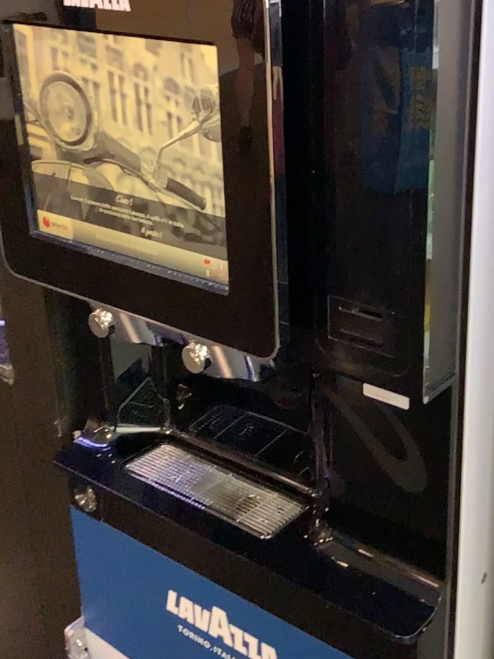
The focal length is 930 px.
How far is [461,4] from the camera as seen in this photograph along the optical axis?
86cm

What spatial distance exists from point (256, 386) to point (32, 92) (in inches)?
18.2

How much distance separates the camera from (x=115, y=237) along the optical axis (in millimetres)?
1170

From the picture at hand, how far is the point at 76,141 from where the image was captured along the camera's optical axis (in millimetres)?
1151

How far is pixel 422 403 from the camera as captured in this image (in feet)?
3.49

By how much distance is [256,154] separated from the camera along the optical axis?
0.94 m

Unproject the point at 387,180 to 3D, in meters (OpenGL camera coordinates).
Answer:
(0.14, 0.15, -0.91)

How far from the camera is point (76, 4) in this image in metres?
1.02

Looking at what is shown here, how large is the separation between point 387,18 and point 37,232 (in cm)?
59

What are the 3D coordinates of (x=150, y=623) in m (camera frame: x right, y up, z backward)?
(-0.14, -0.45, -1.50)

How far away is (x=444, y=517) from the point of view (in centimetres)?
113

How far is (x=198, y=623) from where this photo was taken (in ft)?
4.64

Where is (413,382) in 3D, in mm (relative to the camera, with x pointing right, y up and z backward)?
(180, -57, -1012)

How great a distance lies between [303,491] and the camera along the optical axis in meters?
1.30

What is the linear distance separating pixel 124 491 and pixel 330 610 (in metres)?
0.41
